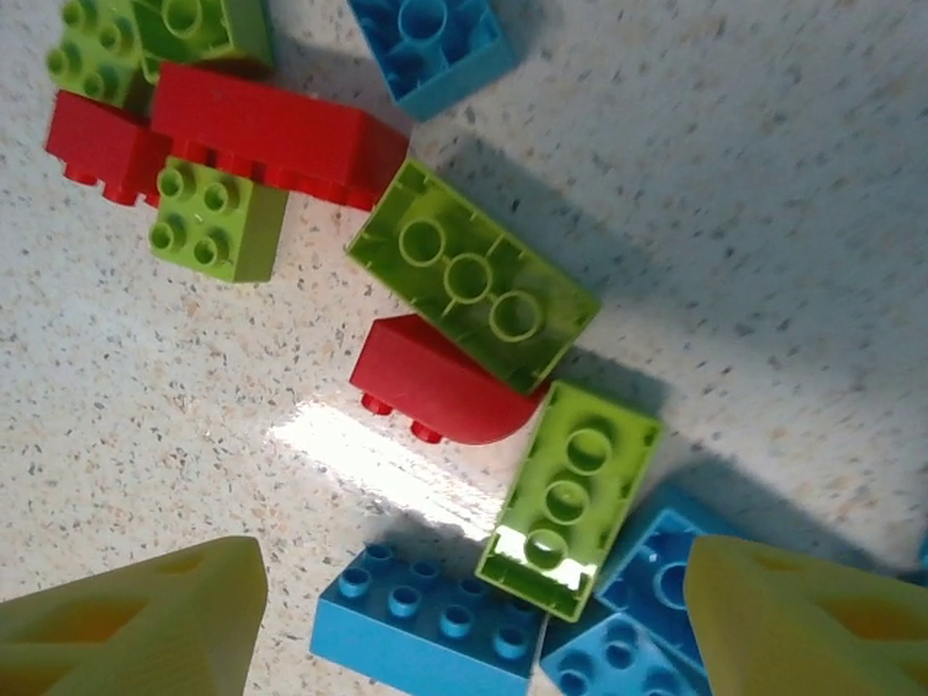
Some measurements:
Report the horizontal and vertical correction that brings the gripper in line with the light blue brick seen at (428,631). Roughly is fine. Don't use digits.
left by one centimetre, down by seven centimetres

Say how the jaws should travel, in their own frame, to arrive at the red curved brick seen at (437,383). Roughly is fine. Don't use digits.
left by one centimetre, up by zero centimetres, forward by six centimetres

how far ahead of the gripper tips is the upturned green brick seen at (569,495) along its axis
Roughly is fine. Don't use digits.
six centimetres

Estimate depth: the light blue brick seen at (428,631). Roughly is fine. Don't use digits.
sixteen centimetres

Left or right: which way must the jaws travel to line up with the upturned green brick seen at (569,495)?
right

